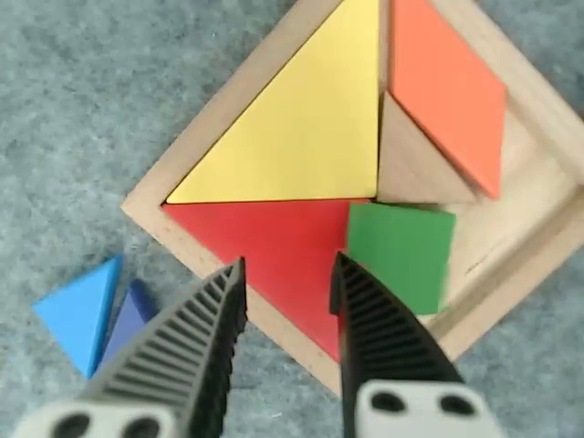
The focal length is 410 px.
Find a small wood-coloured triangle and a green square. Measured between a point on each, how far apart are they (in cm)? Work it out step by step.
Small wood-coloured triangle: pixel (411, 164), depth ≈ 13.2 cm
Green square: pixel (402, 256), depth ≈ 13.5 cm
Offset in the image plane ≈ 3.0 cm
Depth offset = 13.5 - 13.2 = 0.3 cm
Total distance = √(offset in the image plane² + depth offset²) = √(3.0² + 0.3²) = 3.0 cm
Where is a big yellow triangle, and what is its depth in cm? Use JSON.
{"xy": [301, 128], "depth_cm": 13.0}
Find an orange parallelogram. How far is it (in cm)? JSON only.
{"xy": [446, 87], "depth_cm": 12.7}
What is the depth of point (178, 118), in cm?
13.9
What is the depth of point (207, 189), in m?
0.134
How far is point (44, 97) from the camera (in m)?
0.138
